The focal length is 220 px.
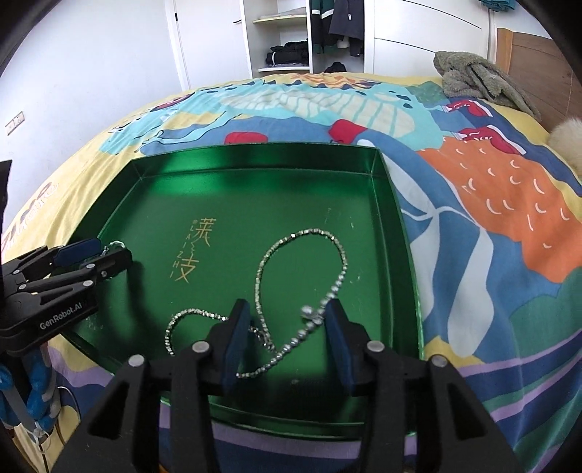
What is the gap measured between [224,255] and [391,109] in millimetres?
410

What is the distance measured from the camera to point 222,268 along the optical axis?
0.504ft

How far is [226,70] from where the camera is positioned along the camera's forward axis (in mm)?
1555

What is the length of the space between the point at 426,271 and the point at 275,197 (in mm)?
137

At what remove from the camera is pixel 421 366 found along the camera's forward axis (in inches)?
2.59

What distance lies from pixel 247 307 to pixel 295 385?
0.05 m

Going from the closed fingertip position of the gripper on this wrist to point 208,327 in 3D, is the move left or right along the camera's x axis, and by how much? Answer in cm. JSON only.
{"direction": "left", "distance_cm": 5.1}

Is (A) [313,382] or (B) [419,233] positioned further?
(B) [419,233]

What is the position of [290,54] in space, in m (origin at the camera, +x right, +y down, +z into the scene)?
(0.015, -1.223, 1.051)

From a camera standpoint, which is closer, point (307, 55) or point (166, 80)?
point (307, 55)

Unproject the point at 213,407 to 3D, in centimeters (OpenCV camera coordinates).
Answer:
(-4.1, 8.9, 9.3)

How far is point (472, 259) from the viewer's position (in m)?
0.12

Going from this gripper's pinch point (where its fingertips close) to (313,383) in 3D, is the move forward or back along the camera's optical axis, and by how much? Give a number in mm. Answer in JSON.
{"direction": "back", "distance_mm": 26}

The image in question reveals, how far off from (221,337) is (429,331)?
0.11 meters

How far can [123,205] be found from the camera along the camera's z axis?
8.42 inches

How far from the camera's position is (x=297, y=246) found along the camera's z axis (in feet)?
0.53

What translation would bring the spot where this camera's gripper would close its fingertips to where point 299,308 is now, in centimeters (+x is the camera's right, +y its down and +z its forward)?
(0.5, 0.2, 0.2)

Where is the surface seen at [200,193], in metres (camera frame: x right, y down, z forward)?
(-0.088, -0.052, 0.209)

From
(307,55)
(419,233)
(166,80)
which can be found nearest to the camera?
(419,233)

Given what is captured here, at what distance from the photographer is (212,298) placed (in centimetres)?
13.9

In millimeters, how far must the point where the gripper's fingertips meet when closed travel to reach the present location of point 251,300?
26

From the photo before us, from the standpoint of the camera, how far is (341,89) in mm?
452

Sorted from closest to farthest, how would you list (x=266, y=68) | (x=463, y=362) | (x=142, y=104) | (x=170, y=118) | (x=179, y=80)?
(x=463, y=362)
(x=170, y=118)
(x=266, y=68)
(x=142, y=104)
(x=179, y=80)

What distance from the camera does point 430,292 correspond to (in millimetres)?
118

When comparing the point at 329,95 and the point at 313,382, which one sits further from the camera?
the point at 329,95

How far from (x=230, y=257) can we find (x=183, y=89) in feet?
8.54

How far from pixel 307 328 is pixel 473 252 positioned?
0.13 m
